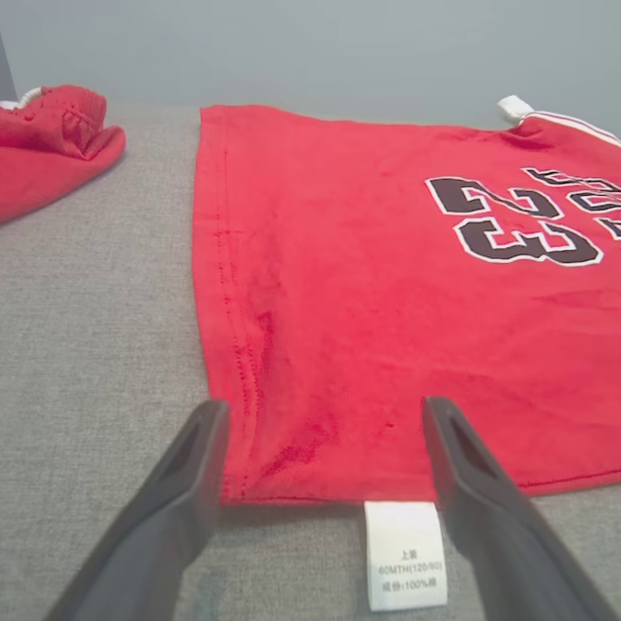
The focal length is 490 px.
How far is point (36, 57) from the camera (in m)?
0.639
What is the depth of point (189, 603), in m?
0.141
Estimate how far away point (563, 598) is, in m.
0.061
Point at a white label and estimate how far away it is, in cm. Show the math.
Pixel: (403, 554)
Edges: (367, 557), (444, 554)
Size in the image = √((444 − 367)² + (557 − 554)²) = 77 px
Actual size ≈ 2.5 cm
Depth = focal length × actual size / size in the image = 490 × 2.5 / 77 = 15.9 cm
